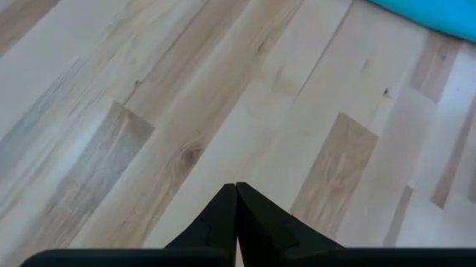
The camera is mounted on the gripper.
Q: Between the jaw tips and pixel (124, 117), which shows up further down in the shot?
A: the jaw tips
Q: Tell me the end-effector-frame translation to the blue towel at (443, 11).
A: 24.4cm to the right, 9.4cm up, 23.1cm forward
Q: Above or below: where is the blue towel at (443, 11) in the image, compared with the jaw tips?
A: above
